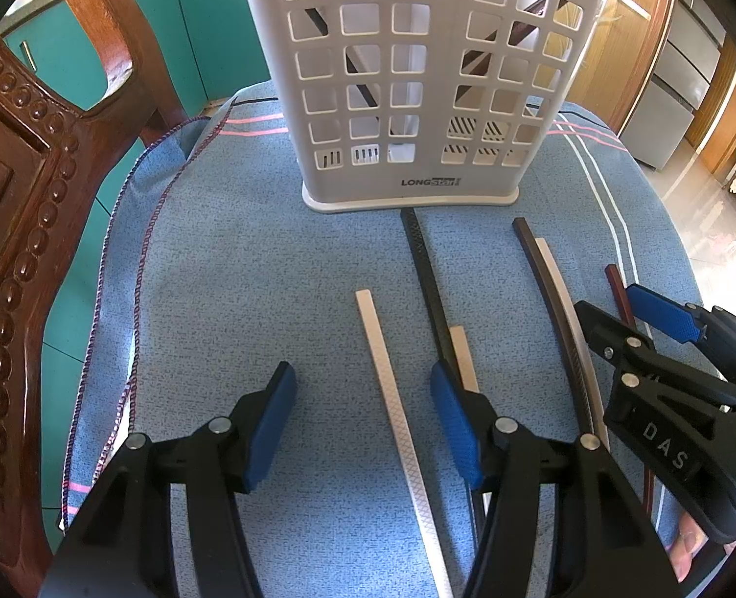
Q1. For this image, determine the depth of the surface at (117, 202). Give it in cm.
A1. 13.6 cm

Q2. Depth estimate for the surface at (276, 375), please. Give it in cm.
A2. 10.5 cm

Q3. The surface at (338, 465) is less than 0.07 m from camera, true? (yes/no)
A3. no

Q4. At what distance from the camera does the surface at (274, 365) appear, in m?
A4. 0.122 m

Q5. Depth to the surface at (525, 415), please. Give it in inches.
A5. 4.4 in

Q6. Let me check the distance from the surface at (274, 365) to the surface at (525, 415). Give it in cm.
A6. 11.2 cm

